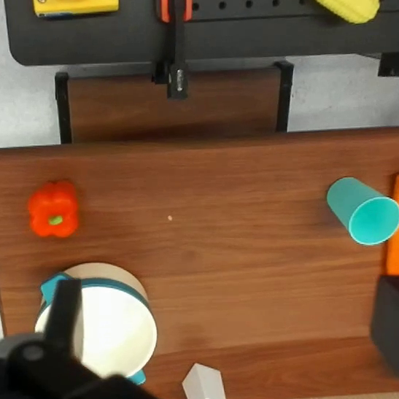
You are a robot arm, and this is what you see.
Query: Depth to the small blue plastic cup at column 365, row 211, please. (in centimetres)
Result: Around 51.6 centimetres.
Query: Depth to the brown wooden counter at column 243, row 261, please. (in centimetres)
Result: Around 61.0 centimetres.
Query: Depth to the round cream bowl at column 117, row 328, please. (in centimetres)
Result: Around 57.7 centimetres.
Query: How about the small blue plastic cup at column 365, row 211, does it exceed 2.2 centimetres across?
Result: yes
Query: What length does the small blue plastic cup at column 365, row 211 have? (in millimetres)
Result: I make the small blue plastic cup at column 365, row 211 about 79 millimetres.
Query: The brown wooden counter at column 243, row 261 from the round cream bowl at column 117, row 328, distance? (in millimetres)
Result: It's about 164 millimetres.
